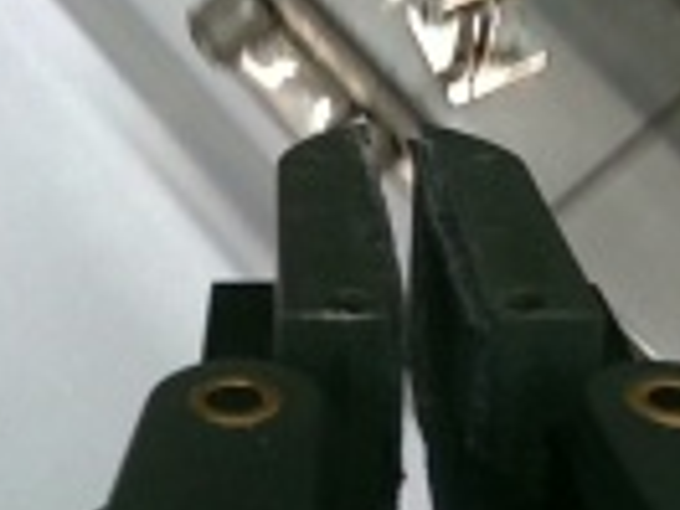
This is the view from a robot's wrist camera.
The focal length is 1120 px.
**In terms of depth, which comes first from the camera: the small drawer knob at pixel (249, 28) or point (193, 203)?
Options: the small drawer knob at pixel (249, 28) | point (193, 203)**
the small drawer knob at pixel (249, 28)

**How far into the scene is point (507, 321), counting from the camera?
Options: 7.5 cm | 3.5 cm | 0.8 cm | 1.6 cm**
7.5 cm

**Need depth of point (558, 301) from the camera.
Options: 7.6 cm | 4.2 cm**
7.6 cm

**camera to point (64, 12) distance pls
Options: 42.1 cm | 19.8 cm | 28.9 cm | 61.4 cm**
19.8 cm

